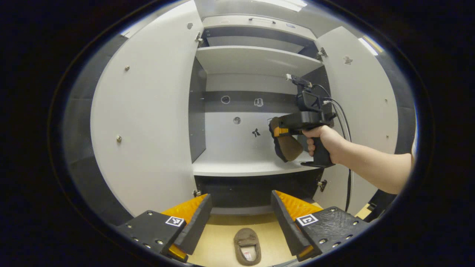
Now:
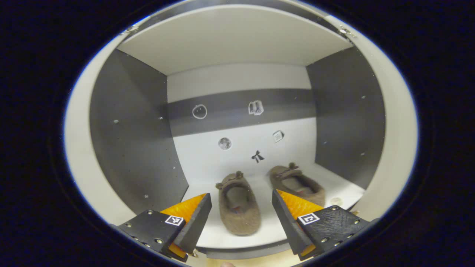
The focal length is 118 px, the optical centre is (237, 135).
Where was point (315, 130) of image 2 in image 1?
hidden
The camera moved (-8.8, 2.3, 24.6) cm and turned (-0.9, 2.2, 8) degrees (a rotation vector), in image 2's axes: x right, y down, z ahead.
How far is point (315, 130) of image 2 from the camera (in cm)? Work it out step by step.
Same point in image 1: hidden, so can't triangulate
Estimated depth ≈ 39.4 cm
